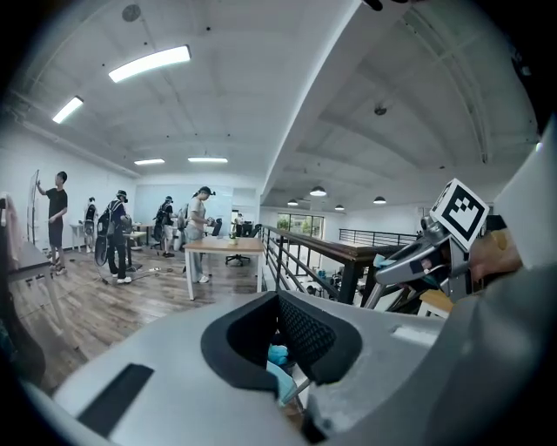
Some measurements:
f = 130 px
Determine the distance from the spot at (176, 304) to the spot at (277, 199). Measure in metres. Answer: 6.305m
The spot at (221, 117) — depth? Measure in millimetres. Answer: 2675mm
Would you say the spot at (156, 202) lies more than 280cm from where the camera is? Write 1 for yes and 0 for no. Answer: 1
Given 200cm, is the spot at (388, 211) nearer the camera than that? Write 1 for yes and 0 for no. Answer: 0
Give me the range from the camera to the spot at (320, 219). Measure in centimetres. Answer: 753.8cm
